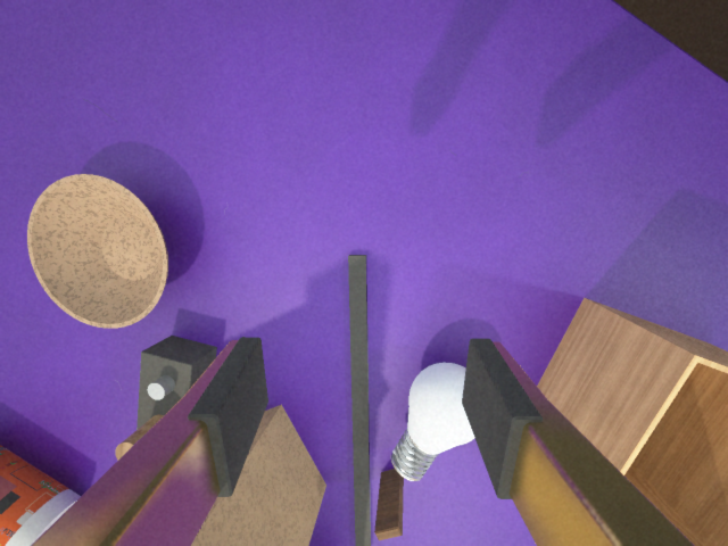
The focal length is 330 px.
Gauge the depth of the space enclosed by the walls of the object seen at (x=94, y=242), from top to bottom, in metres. 0.03
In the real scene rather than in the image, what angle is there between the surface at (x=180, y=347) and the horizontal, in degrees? 90
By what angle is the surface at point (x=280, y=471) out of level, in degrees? 90
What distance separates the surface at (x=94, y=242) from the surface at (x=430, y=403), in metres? 0.27
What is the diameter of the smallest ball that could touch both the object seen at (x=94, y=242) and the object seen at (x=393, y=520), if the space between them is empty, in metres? 0.21
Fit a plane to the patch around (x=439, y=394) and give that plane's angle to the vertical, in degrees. 45
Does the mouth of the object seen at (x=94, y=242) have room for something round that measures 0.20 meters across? no
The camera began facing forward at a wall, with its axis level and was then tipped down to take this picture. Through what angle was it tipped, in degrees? 76
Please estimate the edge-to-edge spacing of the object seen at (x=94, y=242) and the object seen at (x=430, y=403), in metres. 0.18
